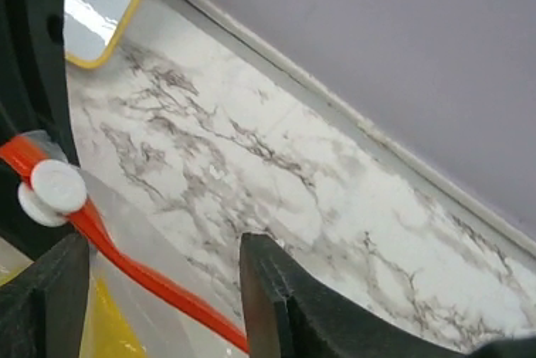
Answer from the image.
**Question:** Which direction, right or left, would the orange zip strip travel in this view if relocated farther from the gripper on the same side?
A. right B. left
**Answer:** B.

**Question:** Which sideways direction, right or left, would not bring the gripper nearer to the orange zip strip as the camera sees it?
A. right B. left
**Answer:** A.

